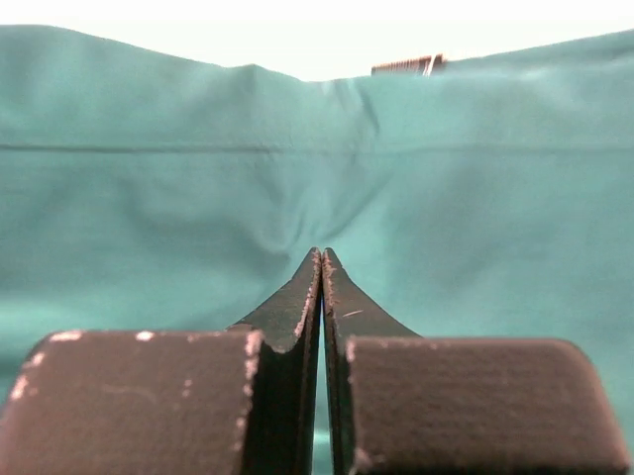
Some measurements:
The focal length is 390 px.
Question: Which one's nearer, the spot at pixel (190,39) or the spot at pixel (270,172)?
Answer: In the comparison between the spot at pixel (190,39) and the spot at pixel (270,172), the closer to the camera is the spot at pixel (270,172).

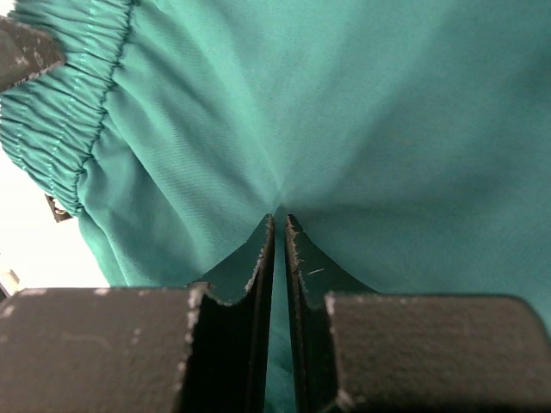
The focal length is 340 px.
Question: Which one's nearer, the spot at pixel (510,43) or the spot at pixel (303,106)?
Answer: In the comparison between the spot at pixel (510,43) and the spot at pixel (303,106), the closer to the camera is the spot at pixel (510,43).

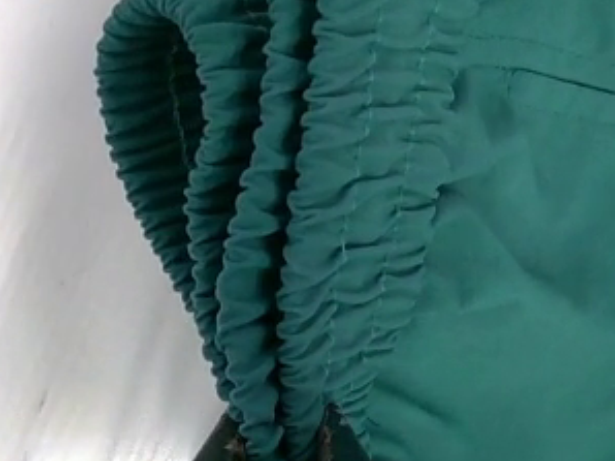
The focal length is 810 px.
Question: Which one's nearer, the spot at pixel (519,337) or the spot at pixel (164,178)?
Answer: In the comparison between the spot at pixel (519,337) and the spot at pixel (164,178), the closer to the camera is the spot at pixel (164,178).

